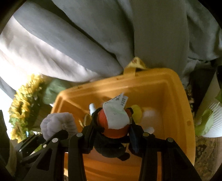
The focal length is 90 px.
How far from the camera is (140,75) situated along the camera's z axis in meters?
0.137

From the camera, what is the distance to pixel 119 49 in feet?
0.496

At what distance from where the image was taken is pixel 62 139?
10.5cm

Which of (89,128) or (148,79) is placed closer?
(89,128)

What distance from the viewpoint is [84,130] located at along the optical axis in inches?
3.46

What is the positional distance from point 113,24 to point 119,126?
5.94 inches

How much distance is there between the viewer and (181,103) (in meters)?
0.087

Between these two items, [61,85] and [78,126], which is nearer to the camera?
[61,85]

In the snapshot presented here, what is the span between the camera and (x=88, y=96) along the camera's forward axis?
194mm

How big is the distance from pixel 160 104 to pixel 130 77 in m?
0.111

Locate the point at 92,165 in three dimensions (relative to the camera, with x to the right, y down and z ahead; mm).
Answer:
(-49, 176, 160)

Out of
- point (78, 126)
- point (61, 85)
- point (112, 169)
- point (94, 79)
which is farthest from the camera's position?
point (94, 79)

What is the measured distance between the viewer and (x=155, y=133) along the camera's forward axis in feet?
0.609

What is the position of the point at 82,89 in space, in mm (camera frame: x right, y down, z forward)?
(-66, -14, 183)

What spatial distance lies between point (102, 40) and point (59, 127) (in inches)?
6.64

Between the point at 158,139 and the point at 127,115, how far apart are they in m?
0.045

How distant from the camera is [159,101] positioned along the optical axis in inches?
7.01
